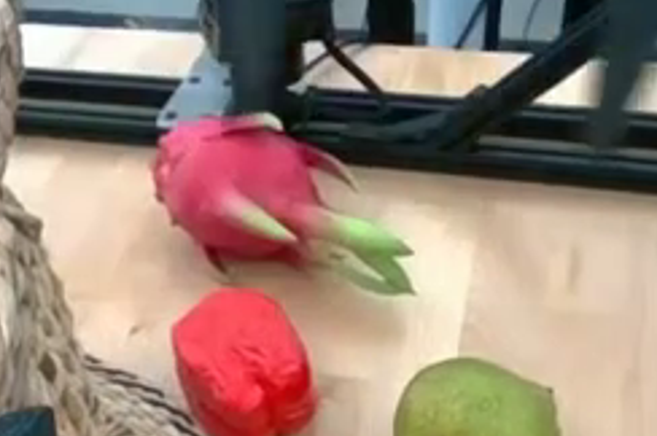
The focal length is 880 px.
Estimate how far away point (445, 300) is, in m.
0.549
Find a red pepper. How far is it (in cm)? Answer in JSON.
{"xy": [240, 370], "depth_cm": 44.6}
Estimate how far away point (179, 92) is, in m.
0.696
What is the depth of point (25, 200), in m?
0.658
